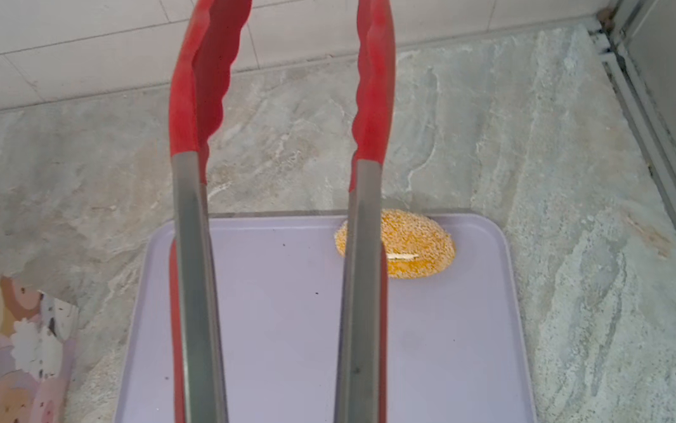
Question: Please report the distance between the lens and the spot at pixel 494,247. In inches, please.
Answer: The camera sees the spot at pixel 494,247 at a depth of 17.7 in.

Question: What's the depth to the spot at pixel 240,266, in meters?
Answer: The estimated depth of the spot at pixel 240,266 from the camera is 0.451 m.

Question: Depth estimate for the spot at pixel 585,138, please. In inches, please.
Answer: From where the picture was taken, the spot at pixel 585,138 is about 19.9 in away.

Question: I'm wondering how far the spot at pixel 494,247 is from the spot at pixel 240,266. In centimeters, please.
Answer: From the spot at pixel 240,266 to the spot at pixel 494,247 it is 26.1 cm.

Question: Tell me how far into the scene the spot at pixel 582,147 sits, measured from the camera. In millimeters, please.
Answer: The spot at pixel 582,147 appears at a camera distance of 500 mm.

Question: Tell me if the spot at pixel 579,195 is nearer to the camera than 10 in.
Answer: No.

